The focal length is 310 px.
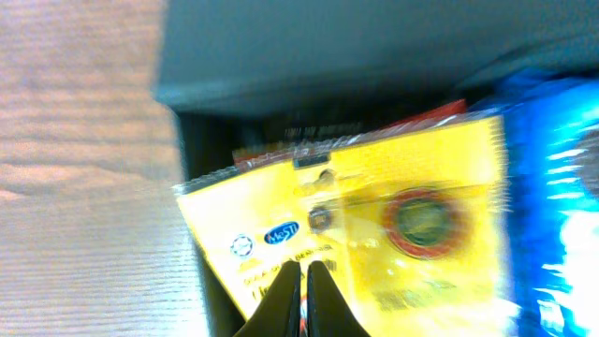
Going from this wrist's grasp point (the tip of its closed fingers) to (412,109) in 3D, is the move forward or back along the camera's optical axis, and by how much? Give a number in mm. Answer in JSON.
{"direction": "forward", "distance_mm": 59}

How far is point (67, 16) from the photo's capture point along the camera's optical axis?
0.19m

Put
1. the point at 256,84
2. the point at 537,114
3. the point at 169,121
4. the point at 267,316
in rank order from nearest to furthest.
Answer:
1. the point at 267,316
2. the point at 256,84
3. the point at 537,114
4. the point at 169,121

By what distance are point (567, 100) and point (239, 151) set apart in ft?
0.49

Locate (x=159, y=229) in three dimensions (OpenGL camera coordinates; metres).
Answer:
(-0.092, -0.039, -0.195)

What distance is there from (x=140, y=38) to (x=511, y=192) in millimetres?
226

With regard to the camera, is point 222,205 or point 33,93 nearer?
point 222,205

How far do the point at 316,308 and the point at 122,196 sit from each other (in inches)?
7.02

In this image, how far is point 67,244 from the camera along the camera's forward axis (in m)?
0.20

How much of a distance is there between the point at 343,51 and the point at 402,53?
0.78 inches

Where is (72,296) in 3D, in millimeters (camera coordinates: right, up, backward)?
(-156, -86, -204)

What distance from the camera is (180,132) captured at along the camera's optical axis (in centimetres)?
10.9

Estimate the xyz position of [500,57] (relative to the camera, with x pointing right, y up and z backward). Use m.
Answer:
(0.074, 0.042, -0.112)

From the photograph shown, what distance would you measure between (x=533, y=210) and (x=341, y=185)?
10.1 centimetres

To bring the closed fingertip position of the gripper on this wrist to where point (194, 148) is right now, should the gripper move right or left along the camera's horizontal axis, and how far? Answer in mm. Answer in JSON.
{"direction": "left", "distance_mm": 41}

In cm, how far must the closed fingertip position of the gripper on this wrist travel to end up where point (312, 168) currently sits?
3.7

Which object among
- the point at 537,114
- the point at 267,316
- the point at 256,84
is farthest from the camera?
the point at 537,114

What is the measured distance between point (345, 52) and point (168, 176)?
14.0 cm

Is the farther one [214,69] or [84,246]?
[84,246]

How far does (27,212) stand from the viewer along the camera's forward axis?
0.20 metres

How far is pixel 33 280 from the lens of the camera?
20.5 cm

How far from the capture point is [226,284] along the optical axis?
0.11m

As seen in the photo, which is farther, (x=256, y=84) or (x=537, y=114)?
(x=537, y=114)

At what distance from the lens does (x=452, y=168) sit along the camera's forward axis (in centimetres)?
10.5

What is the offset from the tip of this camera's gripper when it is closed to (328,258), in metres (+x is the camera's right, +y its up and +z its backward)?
(0.010, 0.001, -0.017)

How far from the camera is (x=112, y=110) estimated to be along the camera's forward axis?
0.19 meters

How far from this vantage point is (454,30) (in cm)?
10.1
